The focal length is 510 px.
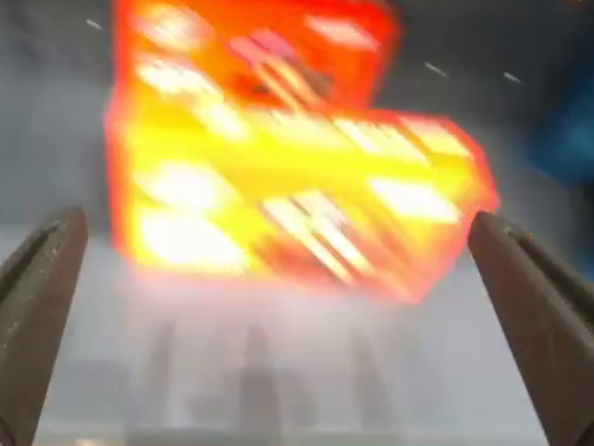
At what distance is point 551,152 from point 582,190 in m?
0.04

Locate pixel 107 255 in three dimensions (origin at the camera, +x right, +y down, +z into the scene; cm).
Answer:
(-11.8, 2.0, 30.5)

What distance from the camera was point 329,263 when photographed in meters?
0.31

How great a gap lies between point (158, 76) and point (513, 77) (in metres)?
0.32

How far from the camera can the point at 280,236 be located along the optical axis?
0.29 meters

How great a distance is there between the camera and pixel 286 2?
368mm

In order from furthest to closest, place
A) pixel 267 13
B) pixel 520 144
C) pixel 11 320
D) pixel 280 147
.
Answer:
pixel 520 144 → pixel 267 13 → pixel 280 147 → pixel 11 320

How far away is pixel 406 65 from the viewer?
0.47 meters

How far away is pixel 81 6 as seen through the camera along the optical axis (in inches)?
14.66

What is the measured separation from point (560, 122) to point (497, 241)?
1.258 ft

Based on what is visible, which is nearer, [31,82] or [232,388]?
[232,388]

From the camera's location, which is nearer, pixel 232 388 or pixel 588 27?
pixel 232 388

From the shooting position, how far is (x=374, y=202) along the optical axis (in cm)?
27.9

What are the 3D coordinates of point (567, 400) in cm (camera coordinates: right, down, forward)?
(4.7, 3.1, 9.1)

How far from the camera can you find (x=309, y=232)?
293mm

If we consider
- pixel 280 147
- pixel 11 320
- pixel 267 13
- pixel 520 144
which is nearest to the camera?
pixel 11 320

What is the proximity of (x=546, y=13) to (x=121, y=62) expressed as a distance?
1.168 feet

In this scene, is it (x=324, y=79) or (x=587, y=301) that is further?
(x=324, y=79)

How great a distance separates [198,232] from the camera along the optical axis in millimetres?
285

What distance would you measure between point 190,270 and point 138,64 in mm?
172

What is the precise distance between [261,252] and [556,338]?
218 mm

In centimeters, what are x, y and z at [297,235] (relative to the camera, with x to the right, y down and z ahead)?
(0.0, 0.8, 29.3)

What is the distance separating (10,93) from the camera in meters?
0.38
